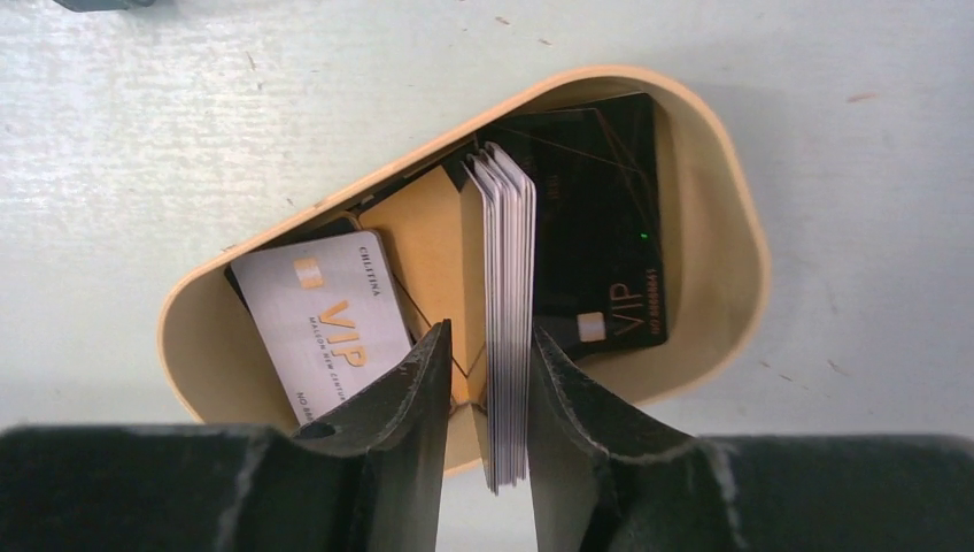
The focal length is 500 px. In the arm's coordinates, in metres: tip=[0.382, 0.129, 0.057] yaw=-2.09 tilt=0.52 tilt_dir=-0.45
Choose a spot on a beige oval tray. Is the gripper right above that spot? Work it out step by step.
Beige oval tray: pixel (217, 367)
Spot straight below the gripper: (486, 332)
Gap right in the image ~ -0.099 m
Gap up in the image ~ -0.027 m
Image right, in the arm's axes = (cos(yaw), sin(yaw)) = (cos(-2.09), sin(-2.09)) = (-0.496, -0.868)
Image up, in the arm's axes = (-sin(yaw), cos(yaw)) = (0.868, -0.496)
Move = gap right * image right + gap up * image up = -0.099 * (-0.496, -0.868) + (-0.027) * (0.868, -0.496) = (0.026, 0.099) m
Target = tip + move = (0.382, 0.129) + (0.026, 0.099) = (0.408, 0.228) m
Length of the move = sqrt(0.026**2 + 0.099**2) = 0.102 m
Lined up (within 0.02 m)? 0.102 >= 0.02, so no
